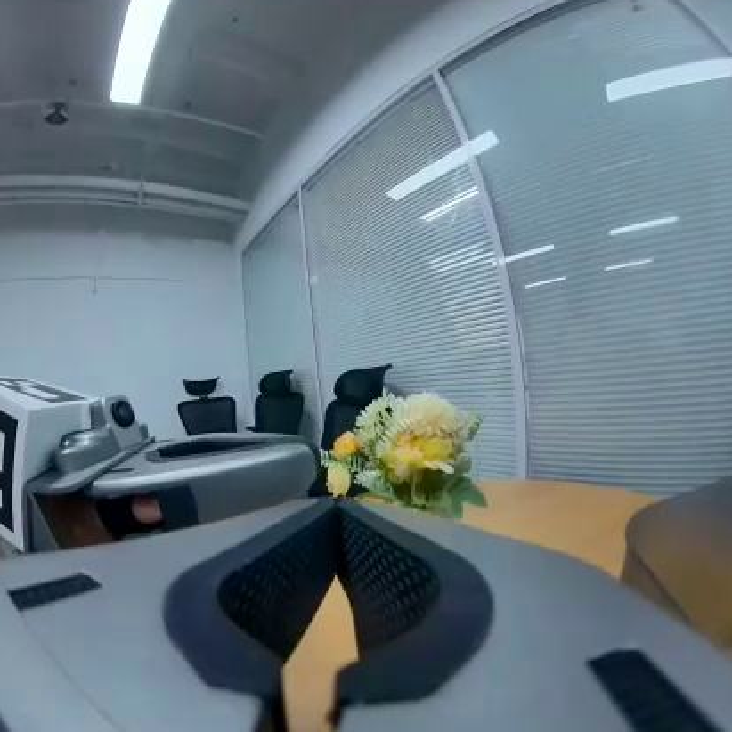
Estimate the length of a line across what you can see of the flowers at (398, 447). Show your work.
Actual size: about 14.4 cm
Endpoints: (339, 437), (471, 461)
Size in the image = sqrt((471 - 339)^2 + (461 - 437)^2) = 134 px
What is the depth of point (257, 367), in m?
2.230
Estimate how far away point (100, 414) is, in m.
0.119
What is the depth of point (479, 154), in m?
0.752
